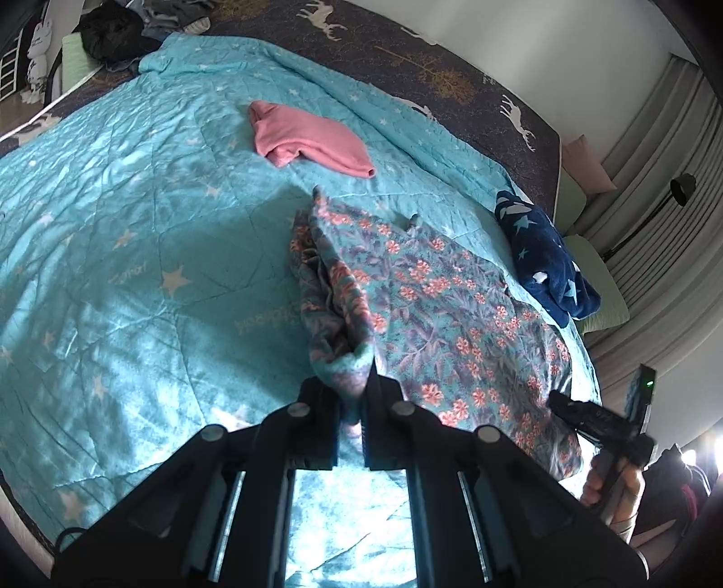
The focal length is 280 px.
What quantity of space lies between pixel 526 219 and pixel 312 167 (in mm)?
449

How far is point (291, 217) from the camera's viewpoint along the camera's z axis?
0.276 metres

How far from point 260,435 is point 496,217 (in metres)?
0.719

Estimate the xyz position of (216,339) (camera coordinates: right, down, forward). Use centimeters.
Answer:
(-9.2, 3.6, 17.2)

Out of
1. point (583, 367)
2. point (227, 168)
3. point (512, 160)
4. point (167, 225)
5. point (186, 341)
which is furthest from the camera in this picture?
point (512, 160)

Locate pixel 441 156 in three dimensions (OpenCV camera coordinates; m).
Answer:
(0.279, -0.400, 0.760)

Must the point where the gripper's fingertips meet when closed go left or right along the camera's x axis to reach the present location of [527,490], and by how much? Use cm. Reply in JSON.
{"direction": "right", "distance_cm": 4.4}

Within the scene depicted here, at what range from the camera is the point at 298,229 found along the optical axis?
0.251 m

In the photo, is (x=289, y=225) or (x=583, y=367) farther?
(x=583, y=367)

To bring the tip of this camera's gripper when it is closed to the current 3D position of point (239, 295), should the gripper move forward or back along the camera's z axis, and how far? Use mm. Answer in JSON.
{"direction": "forward", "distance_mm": 70}

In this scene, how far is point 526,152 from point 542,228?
2.532ft

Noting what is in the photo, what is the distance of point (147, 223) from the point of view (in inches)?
8.82

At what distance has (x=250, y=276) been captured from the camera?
21.4 cm

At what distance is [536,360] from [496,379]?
0.117 meters

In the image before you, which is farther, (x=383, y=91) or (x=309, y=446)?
(x=383, y=91)

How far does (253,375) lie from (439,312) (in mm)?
186

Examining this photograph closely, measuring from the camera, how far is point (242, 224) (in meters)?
0.246

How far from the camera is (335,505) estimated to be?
13.1 centimetres

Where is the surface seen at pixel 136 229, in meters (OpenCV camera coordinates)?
(-0.217, -0.058, 0.217)

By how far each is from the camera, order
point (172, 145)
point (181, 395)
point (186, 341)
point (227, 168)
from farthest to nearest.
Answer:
point (172, 145) > point (227, 168) > point (186, 341) > point (181, 395)

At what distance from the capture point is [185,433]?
126 mm

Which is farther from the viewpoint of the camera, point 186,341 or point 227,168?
point 227,168

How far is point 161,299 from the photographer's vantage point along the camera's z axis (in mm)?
175

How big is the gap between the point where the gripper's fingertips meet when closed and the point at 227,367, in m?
0.087

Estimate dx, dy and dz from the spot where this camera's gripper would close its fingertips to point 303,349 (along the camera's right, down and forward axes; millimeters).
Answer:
(-33, 9, 61)

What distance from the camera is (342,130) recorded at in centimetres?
43.8

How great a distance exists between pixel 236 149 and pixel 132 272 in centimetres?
24.4
